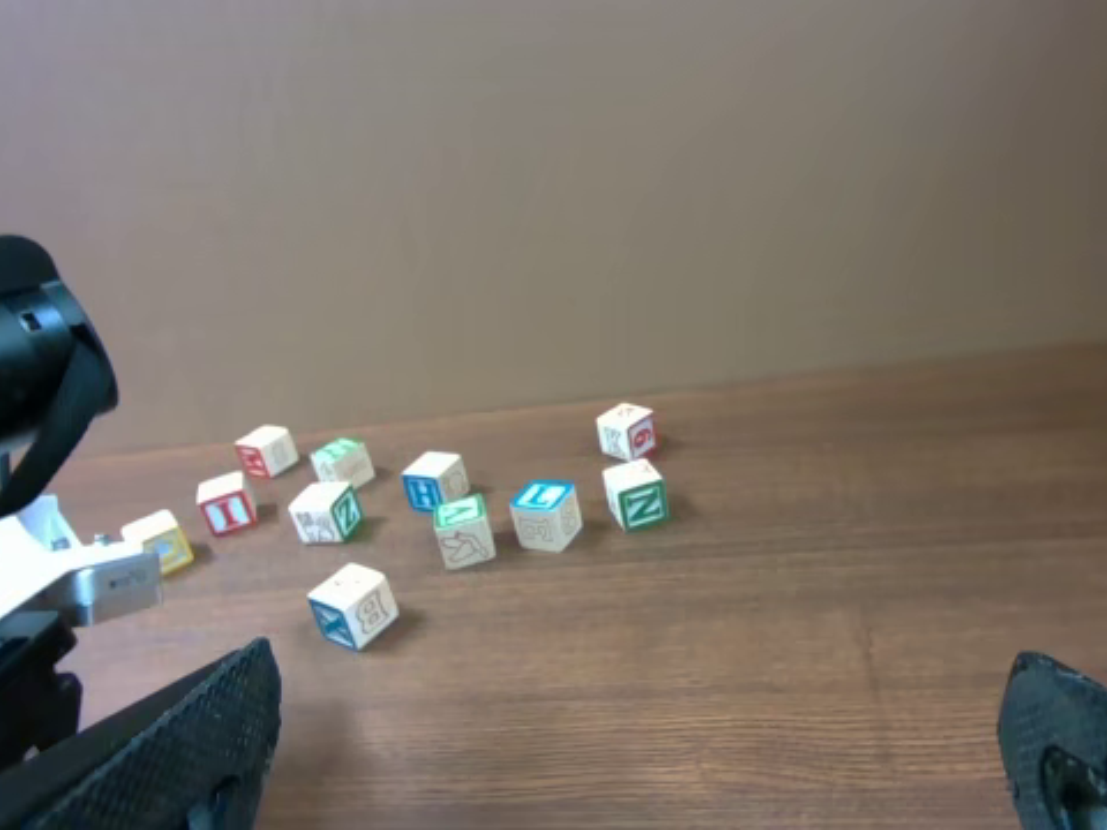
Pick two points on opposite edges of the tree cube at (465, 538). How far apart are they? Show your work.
True size ≈ 4.0 cm
Endpoints: (455, 500), (473, 564)
Size in pixels = √((473 - 455)² + (564 - 500)²) = 66 px
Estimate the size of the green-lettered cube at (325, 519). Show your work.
True size ≈ 3.9 cm
Endpoints: (325, 483), (325, 542)
Size in pixels = 542 - 483 = 59 px
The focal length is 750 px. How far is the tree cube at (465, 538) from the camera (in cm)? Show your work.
Depth = focal length × true size / size in pixels = 750 × 4.0 / 66 = 45.5 cm
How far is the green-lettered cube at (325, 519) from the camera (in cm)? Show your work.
Depth = focal length × true size / size in pixels = 750 × 3.9 / 59 = 49.6 cm
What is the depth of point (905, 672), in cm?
32.5
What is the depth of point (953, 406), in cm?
53.8
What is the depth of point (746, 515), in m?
0.45
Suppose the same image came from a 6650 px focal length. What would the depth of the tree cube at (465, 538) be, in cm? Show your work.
Depth = focal length × true size / size in pixels = 6650 × 4.0 / 66 = 403.0 cm
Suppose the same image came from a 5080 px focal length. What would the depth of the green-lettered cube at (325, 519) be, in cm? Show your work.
Depth = focal length × true size / size in pixels = 5080 × 3.9 / 59 = 335.8 cm
